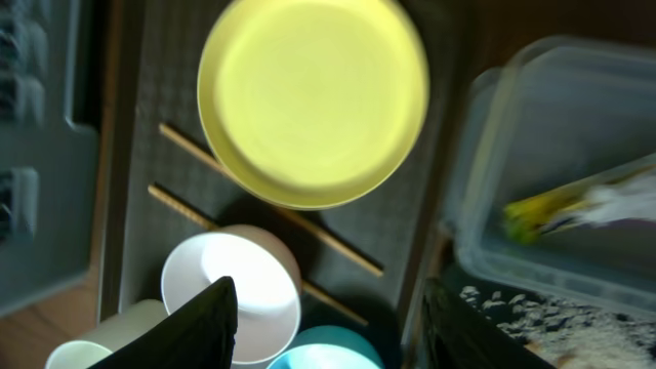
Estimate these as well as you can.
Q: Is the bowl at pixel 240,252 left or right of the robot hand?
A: left
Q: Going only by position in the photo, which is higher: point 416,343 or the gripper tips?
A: the gripper tips
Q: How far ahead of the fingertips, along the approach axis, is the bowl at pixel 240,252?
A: 18.6 centimetres
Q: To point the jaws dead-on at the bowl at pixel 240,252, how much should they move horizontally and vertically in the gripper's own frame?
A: left by 8.1 centimetres, down by 11.9 centimetres
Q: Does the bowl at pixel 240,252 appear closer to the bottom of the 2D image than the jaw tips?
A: no
